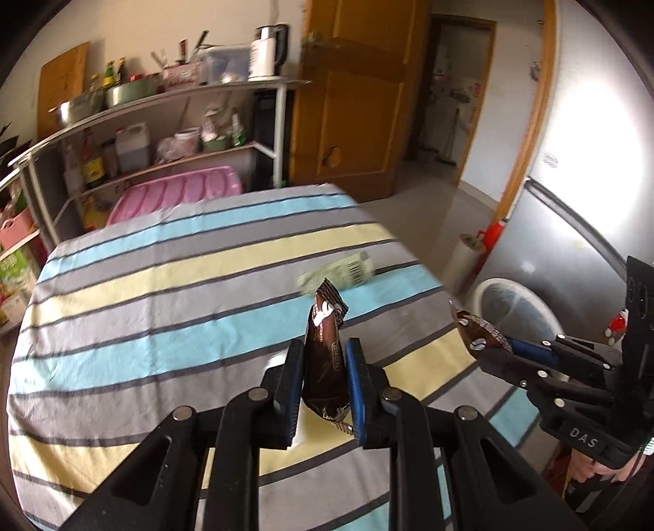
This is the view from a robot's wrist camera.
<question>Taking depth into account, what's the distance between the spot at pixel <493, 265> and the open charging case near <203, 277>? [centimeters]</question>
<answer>open charging case not found</answer>
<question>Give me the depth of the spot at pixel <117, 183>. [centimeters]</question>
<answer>81.0</answer>
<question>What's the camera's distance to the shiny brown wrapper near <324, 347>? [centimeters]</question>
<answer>11.7</answer>
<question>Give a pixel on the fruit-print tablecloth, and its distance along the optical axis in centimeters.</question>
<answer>no fruit-print tablecloth visible</answer>
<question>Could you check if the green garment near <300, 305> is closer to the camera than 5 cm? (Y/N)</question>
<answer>not in frame</answer>
